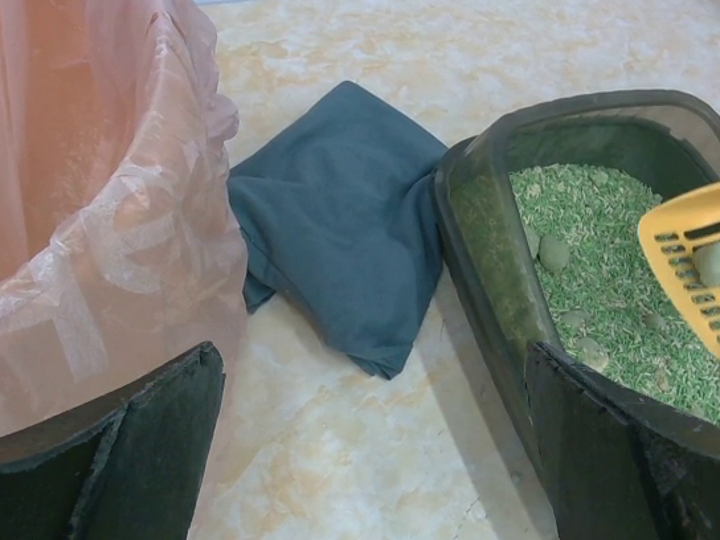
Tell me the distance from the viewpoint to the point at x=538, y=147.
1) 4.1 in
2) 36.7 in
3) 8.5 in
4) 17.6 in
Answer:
4
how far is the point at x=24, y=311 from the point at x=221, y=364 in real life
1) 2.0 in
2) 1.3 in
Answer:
1
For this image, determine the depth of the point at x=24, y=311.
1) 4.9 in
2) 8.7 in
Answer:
1
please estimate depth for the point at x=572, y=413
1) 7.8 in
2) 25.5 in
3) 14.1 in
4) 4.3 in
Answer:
4
